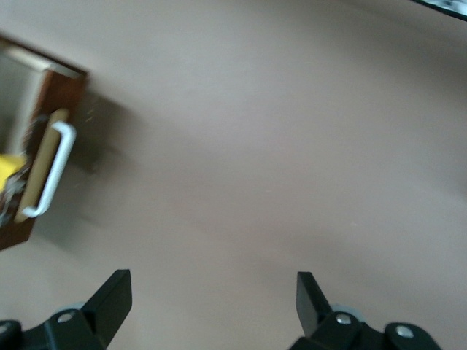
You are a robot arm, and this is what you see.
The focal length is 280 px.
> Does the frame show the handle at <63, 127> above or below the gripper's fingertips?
above
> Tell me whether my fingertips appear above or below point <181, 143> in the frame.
below
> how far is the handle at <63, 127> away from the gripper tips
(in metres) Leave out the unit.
0.439
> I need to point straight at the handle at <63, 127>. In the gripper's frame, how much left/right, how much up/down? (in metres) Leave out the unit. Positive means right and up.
-0.275, 0.104
